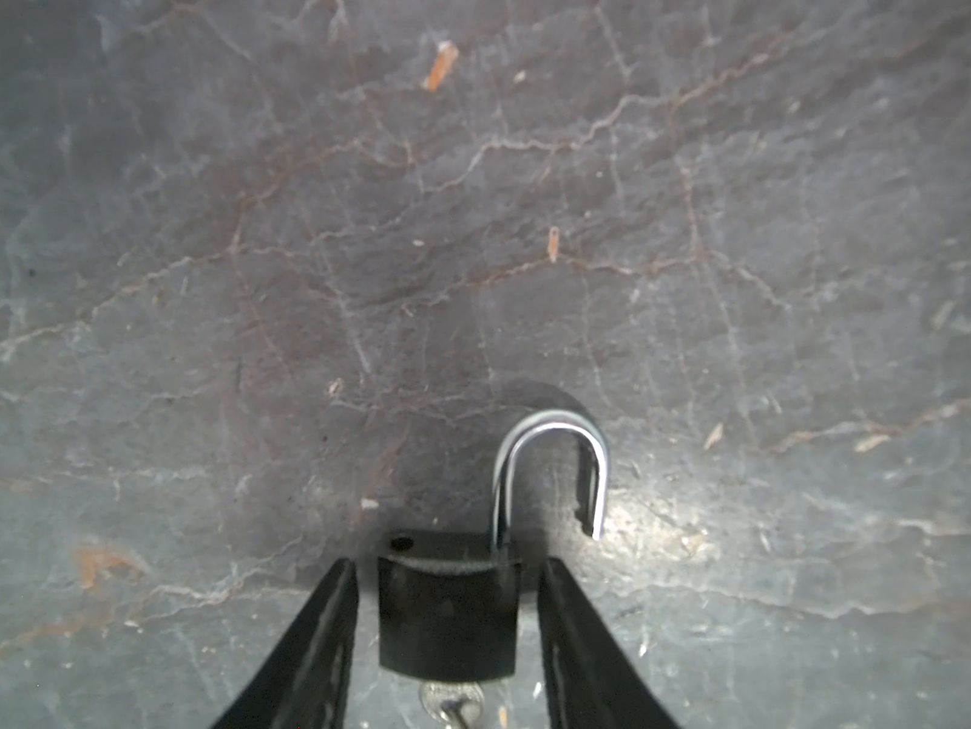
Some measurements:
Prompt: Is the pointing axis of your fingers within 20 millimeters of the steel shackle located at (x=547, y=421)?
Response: no

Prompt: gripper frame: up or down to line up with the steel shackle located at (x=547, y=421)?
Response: up

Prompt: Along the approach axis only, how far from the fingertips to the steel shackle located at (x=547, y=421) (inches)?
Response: 0.6 inches

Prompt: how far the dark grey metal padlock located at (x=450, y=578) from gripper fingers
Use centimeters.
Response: 1.2 centimeters

